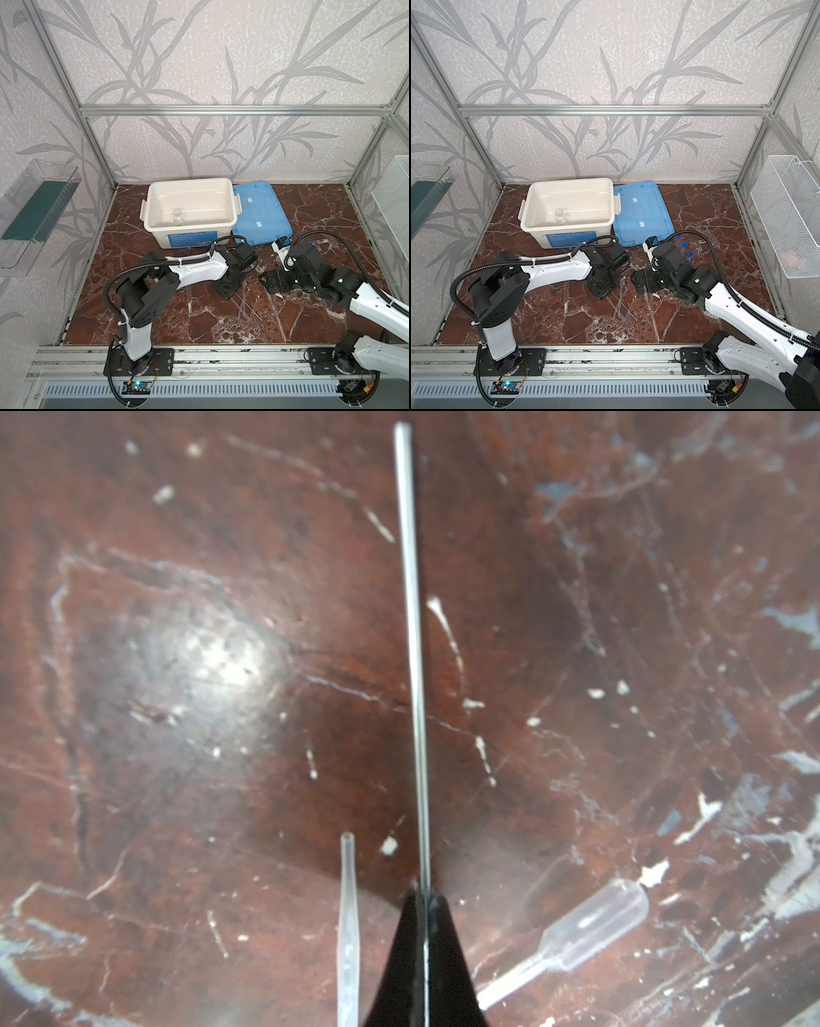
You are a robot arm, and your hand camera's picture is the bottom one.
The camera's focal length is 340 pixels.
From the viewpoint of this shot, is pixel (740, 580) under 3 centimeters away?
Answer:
no
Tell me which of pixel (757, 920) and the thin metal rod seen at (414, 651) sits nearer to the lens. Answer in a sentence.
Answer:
From the camera's viewpoint, the closer of pixel (757, 920) and the thin metal rod seen at (414, 651) is the thin metal rod seen at (414, 651).
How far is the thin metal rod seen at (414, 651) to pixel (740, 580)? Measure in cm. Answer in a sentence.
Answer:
Going straight from the thin metal rod seen at (414, 651) to pixel (740, 580) covers 6.7 centimeters.
